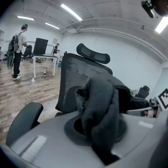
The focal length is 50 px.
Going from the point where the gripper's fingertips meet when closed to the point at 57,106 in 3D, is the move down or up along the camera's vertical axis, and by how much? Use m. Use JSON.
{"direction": "down", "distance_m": 0.159}

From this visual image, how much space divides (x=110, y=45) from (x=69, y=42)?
3.59 meters

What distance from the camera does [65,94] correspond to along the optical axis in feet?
1.38

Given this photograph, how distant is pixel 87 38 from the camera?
2695mm

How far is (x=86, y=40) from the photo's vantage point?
8.985ft

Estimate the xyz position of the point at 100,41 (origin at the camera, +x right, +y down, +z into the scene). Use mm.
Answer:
(891, -2490, 2254)

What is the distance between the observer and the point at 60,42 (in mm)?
4360

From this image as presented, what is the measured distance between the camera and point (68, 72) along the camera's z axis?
42.5 centimetres

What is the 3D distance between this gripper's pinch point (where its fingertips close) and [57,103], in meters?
0.42

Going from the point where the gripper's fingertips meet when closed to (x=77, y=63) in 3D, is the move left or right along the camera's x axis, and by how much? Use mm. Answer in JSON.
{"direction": "left", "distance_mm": 89}

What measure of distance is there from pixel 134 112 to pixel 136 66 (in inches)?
110.09

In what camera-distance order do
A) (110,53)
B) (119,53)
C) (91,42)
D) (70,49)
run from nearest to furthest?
(119,53), (110,53), (91,42), (70,49)

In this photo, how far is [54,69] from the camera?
1.83m

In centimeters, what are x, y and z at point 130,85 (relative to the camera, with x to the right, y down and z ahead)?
(224.0, 9.5, 180.0)

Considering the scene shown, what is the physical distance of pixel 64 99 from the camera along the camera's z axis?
1.386ft

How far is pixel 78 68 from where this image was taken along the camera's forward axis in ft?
1.46

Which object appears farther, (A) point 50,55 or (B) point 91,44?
(B) point 91,44

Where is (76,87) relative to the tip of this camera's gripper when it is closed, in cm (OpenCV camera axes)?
(-9.2, -2.3, 33.2)

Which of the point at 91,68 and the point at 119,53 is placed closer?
the point at 91,68

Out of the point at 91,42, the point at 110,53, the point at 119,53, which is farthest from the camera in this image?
the point at 91,42

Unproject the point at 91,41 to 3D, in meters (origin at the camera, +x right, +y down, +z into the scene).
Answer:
(0.352, -2.717, 2.590)

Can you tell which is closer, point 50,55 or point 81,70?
point 81,70

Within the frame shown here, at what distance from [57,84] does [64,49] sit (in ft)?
13.83

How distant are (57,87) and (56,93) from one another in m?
0.25

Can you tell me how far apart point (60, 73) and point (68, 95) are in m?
2.28

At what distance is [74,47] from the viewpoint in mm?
3417

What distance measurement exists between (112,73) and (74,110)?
2.48m
